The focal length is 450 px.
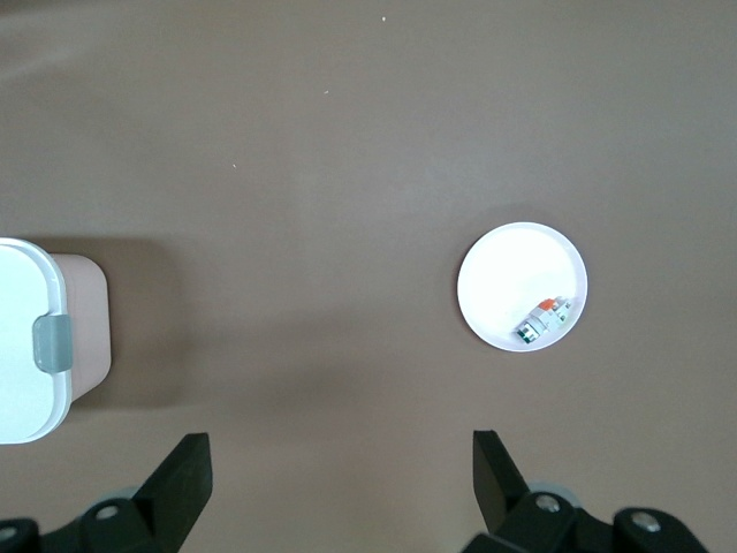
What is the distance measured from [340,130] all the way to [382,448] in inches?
18.52

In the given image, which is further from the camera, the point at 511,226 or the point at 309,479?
the point at 309,479

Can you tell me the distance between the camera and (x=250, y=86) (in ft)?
2.05

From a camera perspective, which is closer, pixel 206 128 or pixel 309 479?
pixel 206 128

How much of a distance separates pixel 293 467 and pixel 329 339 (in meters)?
0.20

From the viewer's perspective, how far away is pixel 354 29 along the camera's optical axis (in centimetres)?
61.9

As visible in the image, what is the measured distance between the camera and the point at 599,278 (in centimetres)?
64.5

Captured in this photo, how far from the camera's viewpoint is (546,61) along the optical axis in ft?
2.04

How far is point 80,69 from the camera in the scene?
2.051 ft

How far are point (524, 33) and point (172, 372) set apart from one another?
70.3 centimetres

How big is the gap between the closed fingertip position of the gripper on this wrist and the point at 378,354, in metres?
0.50

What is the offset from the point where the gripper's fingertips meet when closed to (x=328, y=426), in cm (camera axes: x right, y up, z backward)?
(-5.3, -16.2, -50.2)

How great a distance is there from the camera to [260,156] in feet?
2.08

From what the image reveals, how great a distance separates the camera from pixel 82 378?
56.6 centimetres

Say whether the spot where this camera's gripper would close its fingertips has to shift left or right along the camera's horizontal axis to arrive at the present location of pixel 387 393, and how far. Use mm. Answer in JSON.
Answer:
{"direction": "right", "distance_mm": 35}

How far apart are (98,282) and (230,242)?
0.618 ft

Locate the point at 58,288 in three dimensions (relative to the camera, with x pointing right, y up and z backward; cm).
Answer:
(-35.7, -1.2, -50.4)

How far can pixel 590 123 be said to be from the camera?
62.7 cm

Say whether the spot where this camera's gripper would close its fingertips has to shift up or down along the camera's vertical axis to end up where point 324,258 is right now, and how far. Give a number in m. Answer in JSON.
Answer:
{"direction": "up", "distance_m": 0.088}

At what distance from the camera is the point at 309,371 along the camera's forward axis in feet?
2.16

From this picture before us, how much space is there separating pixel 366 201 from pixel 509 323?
0.27 metres

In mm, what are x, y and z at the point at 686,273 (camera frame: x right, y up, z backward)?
(460, 7, -644)

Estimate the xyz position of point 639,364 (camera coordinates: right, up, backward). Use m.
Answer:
(0.398, -0.128, -0.655)

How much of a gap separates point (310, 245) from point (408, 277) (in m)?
0.15

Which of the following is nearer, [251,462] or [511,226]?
[511,226]
